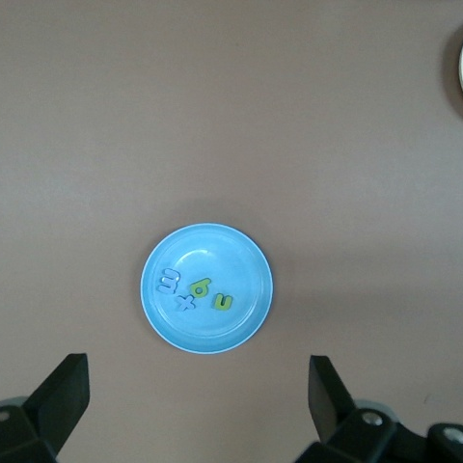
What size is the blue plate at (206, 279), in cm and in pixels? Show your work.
True size ≈ 20.0 cm
Edges: (141, 288), (272, 288)
Size in pixels = 272 − 141 = 131 px
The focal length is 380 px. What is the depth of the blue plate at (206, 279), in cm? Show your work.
Distance from the camera = focal length × true size ÷ size in pixels = 380 × 20.0 ÷ 131 = 58.0 cm
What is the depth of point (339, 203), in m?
0.60
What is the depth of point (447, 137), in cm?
60.9
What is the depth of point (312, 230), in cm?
59.9
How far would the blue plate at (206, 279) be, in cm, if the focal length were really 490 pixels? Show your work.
Distance from the camera = focal length × true size ÷ size in pixels = 490 × 20.0 ÷ 131 = 74.8 cm
